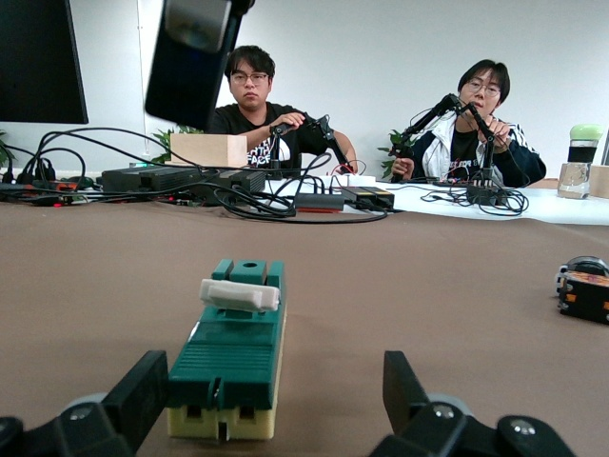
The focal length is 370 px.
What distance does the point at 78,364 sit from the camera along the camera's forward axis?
0.205 m

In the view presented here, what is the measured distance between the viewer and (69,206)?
64.1 centimetres

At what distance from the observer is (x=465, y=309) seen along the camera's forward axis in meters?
0.293

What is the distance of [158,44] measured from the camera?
0.631 ft

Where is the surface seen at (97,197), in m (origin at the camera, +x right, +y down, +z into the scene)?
(-0.390, -0.066, 0.681)

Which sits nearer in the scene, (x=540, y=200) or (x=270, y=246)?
(x=270, y=246)

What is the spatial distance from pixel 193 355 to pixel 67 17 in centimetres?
85.7

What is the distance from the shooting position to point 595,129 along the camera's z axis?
104.7 centimetres

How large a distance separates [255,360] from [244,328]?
27 millimetres

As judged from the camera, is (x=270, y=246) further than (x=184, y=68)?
Yes

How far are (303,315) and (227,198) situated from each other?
43.9cm

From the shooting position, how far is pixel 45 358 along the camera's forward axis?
209 mm

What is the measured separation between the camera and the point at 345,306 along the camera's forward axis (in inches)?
11.44

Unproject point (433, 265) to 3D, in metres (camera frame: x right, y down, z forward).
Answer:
(0.137, 0.035, 0.398)

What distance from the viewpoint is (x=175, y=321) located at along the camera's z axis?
25.6cm

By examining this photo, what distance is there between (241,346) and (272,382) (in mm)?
25

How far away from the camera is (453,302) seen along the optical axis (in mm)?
306

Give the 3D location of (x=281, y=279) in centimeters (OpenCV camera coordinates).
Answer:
(-1.5, 2.8, 22.0)

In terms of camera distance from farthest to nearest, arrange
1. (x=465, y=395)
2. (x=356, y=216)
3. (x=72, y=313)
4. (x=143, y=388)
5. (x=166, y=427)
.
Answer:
1. (x=356, y=216)
2. (x=72, y=313)
3. (x=465, y=395)
4. (x=166, y=427)
5. (x=143, y=388)

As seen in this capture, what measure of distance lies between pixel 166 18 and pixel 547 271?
414mm

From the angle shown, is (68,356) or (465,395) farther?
(68,356)

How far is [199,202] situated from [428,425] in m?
0.639

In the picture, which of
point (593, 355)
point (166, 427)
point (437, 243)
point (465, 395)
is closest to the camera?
point (166, 427)
